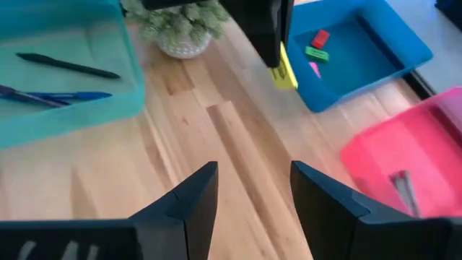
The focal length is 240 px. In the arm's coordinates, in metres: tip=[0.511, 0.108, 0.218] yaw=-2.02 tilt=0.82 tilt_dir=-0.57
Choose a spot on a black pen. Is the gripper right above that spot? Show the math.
Black pen: pixel (40, 58)
Spot straight below the gripper: (222, 217)
Gap right in the picture ≈ -0.279 m
Gap up in the picture ≈ 0.213 m
Picture right, in the arm's axes = (cos(yaw), sin(yaw)) = (cos(-2.02), sin(-2.02)) = (-0.434, -0.901)
Picture up, in the arm's axes = (-sin(yaw), cos(yaw)) = (0.901, -0.434)
Move = gap right × picture right + gap up × picture up = -0.279 × (-0.434, -0.901) + 0.213 × (0.901, -0.434) = (0.313, 0.159) m
New position = tip + move = (0.511, 0.108) + (0.313, 0.159) = (0.824, 0.267) m
Length of the move = √(0.313² + 0.159²) = 0.351 m
Lined up (within 0.02 m)? 0.351 ≥ 0.02, so no
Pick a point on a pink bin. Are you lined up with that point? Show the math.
Pink bin: pixel (411, 144)
Spot straight below the gripper: (222, 217)
Gap right in the picture ≈ 0.336 m
Gap up in the picture ≈ 0.131 m
Picture right, in the arm's axes = (cos(yaw), sin(yaw)) = (cos(-2.02), sin(-2.02)) = (-0.434, -0.901)
Picture up, in the arm's axes = (-sin(yaw), cos(yaw)) = (0.901, -0.434)
Move = gap right × picture right + gap up × picture up = 0.336 × (-0.434, -0.901) + 0.131 × (0.901, -0.434) = (-0.028, -0.360) m
New position = tip + move = (0.511, 0.108) + (-0.028, -0.360) = (0.483, -0.252) m
Length of the move = √((-0.028)² + (-0.360)²) = 0.361 m
Lined up (within 0.02 m)? 0.361 ≥ 0.02, so no
